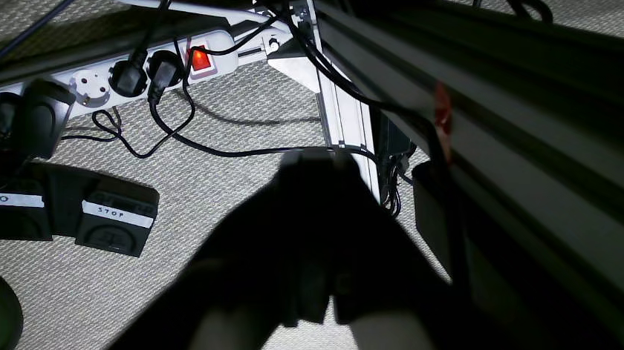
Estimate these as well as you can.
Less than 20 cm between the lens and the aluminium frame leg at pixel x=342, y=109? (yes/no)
no
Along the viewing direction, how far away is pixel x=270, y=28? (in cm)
40.5
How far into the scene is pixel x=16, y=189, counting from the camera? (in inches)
17.4
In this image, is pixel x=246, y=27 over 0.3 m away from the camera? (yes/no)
yes
